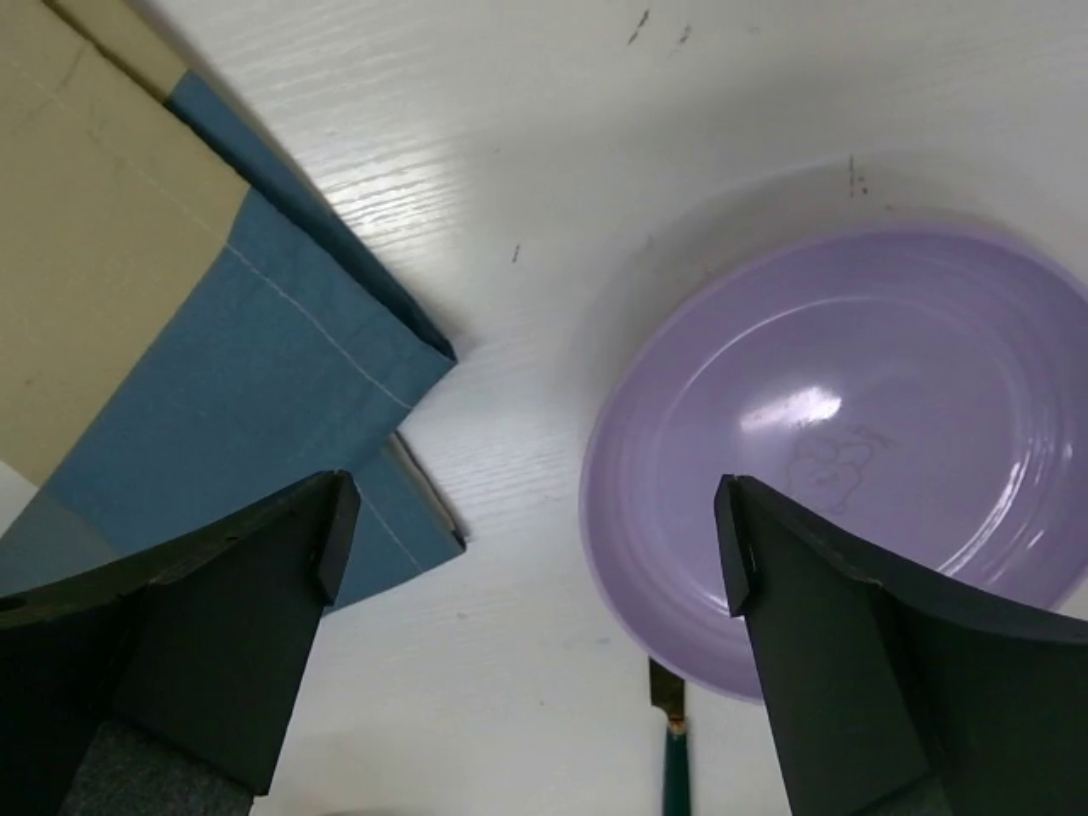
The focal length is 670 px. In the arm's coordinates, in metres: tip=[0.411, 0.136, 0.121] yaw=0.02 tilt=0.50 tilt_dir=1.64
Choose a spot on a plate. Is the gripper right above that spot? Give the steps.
Plate: at (889, 373)
Where the gripper would land: (554, 354)
Error right in the picture: about 0.124 m
Error up in the picture: about -0.007 m
Picture right, in the arm's axes = (cos(yaw), sin(yaw)) = (cos(0.02), sin(0.02)) = (1.000, 0.020)
Picture up, in the arm's axes = (-sin(yaw), cos(yaw)) = (-0.020, 1.000)
Move = error right * picture right + error up * picture up = 0.124 * (1.000, 0.020) + (-0.007) * (-0.020, 1.000) = (0.124, -0.005) m
New position = tip + move = (0.411, 0.136) + (0.124, -0.005) = (0.535, 0.131) m
Distance to move = sqrt(0.124^2 + (-0.005)^2) = 0.124 m
Lined up (within 0.02 m)? 0.124 >= 0.02, so no
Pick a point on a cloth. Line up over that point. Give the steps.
Cloth: at (209, 347)
Where the gripper would land: (554, 354)
Error right in the picture: about -0.124 m
Error up in the picture: about 0.004 m
Picture right, in the arm's axes = (cos(yaw), sin(yaw)) = (cos(0.02), sin(0.02)) = (1.000, 0.020)
Picture up, in the arm's axes = (-sin(yaw), cos(yaw)) = (-0.020, 1.000)
Move = error right * picture right + error up * picture up = -0.124 * (1.000, 0.020) + 0.004 * (-0.020, 1.000) = (-0.124, 0.002) m
New position = tip + move = (0.411, 0.136) + (-0.124, 0.002) = (0.287, 0.138) m
Distance to move = sqrt((-0.124)^2 + 0.002^2) = 0.124 m
Lined up before moving (within 0.02 m)? 0.124 >= 0.02, so no
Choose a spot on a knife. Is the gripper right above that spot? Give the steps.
Knife: at (667, 689)
Where the gripper would land: (554, 354)
Error right in the picture: about 0.051 m
Error up in the picture: about -0.164 m
Picture right, in the arm's axes = (cos(yaw), sin(yaw)) = (cos(0.02), sin(0.02)) = (1.000, 0.020)
Picture up, in the arm's axes = (-sin(yaw), cos(yaw)) = (-0.020, 1.000)
Move = error right * picture right + error up * picture up = 0.051 * (1.000, 0.020) + (-0.164) * (-0.020, 1.000) = (0.054, -0.163) m
New position = tip + move = (0.411, 0.136) + (0.054, -0.163) = (0.465, -0.027) m
Distance to move = sqrt(0.054^2 + (-0.163)^2) = 0.172 m
Lined up (within 0.02 m)? 0.172 >= 0.02, so no
